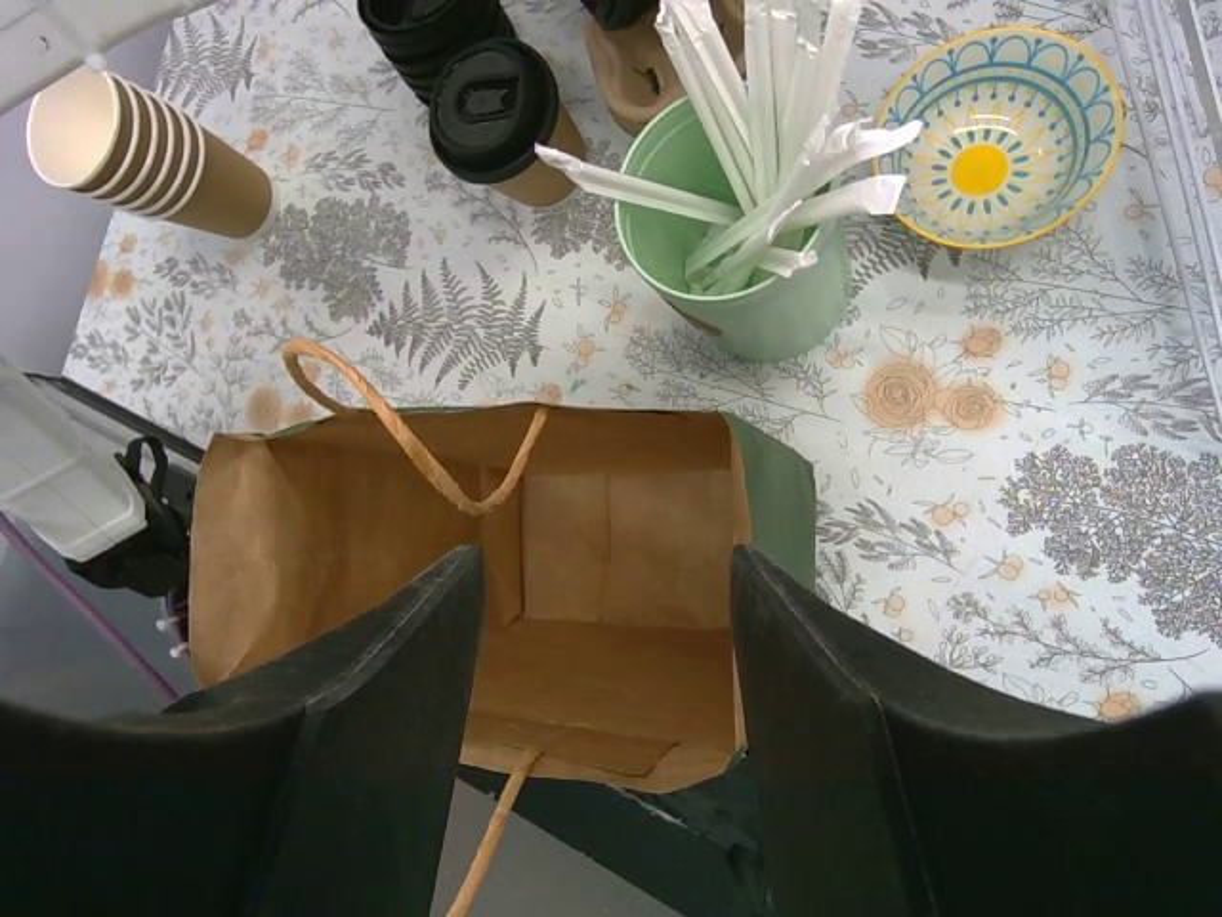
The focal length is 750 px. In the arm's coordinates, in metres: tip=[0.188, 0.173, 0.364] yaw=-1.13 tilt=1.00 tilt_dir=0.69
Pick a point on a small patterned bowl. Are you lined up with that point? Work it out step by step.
Small patterned bowl: at (1020, 106)
Spot straight below the gripper: (807, 538)
Offset right in the image ~ 0.128 m
Offset up in the image ~ 0.251 m
Image right, in the arm's axes = (cos(yaw), sin(yaw)) = (cos(-1.13), sin(-1.13)) = (0.427, -0.904)
Image up, in the arm's axes = (-sin(yaw), cos(yaw)) = (0.904, 0.427)
Move = offset right * image right + offset up * image up = 0.128 * (0.427, -0.904) + 0.251 * (0.904, 0.427) = (0.282, -0.009) m
Target = tip + move = (0.188, 0.173) + (0.282, -0.009) = (0.470, 0.164) m
Distance to move = sqrt(0.282**2 + (-0.009)**2) = 0.282 m
Lined up (within 0.02 m)? 0.282 >= 0.02, so no
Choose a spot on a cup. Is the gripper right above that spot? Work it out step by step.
Cup: at (770, 323)
Spot straight below the gripper: (807, 538)
Offset right in the image ~ -0.006 m
Offset up in the image ~ 0.114 m
Image right, in the arm's axes = (cos(yaw), sin(yaw)) = (cos(-1.13), sin(-1.13)) = (0.427, -0.904)
Image up, in the arm's axes = (-sin(yaw), cos(yaw)) = (0.904, 0.427)
Move = offset right * image right + offset up * image up = -0.006 * (0.427, -0.904) + 0.114 * (0.904, 0.427) = (0.100, 0.054) m
Target = tip + move = (0.188, 0.173) + (0.100, 0.054) = (0.288, 0.227) m
Distance to move = sqrt(0.100**2 + 0.054**2) = 0.114 m
Lined up (within 0.02 m)? 0.114 >= 0.02, so no
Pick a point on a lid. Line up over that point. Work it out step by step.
Lid: at (493, 96)
Spot straight below the gripper: (807, 538)
Offset right in the image ~ -0.168 m
Offset up in the image ~ 0.267 m
Image right, in the arm's axes = (cos(yaw), sin(yaw)) = (cos(-1.13), sin(-1.13)) = (0.427, -0.904)
Image up, in the arm's axes = (-sin(yaw), cos(yaw)) = (0.904, 0.427)
Move = offset right * image right + offset up * image up = -0.168 * (0.427, -0.904) + 0.267 * (0.904, 0.427) = (0.170, 0.266) m
Target = tip + move = (0.188, 0.173) + (0.170, 0.266) = (0.358, 0.439) m
Distance to move = sqrt(0.170**2 + 0.266**2) = 0.316 m
Lined up before the move (within 0.02 m)? 0.316 >= 0.02, so no
